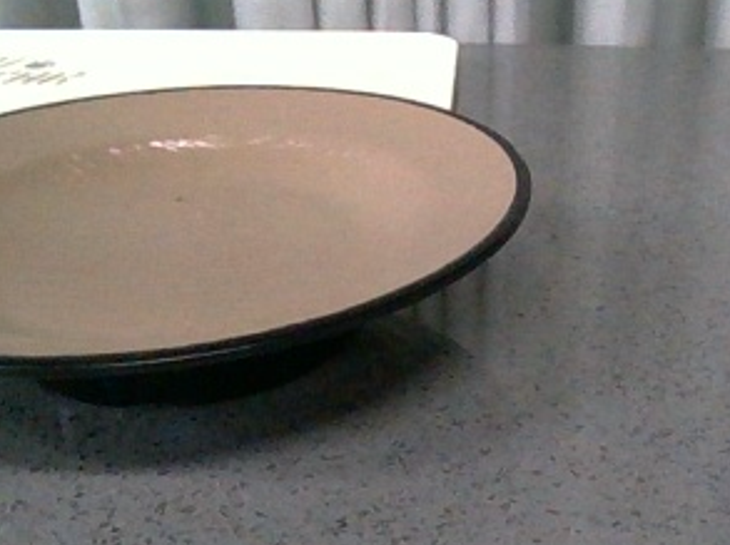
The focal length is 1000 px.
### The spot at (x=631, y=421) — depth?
approx. 27.4 centimetres

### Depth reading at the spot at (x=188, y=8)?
approx. 76.3 centimetres

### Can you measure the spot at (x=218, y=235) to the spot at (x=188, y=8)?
approx. 45.3 centimetres

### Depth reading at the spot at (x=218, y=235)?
approx. 35.4 centimetres

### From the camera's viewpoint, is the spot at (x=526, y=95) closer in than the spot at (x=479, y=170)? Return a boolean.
false

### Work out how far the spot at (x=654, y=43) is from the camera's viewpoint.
approx. 71.5 centimetres

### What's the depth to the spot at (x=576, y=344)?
approx. 31.8 centimetres

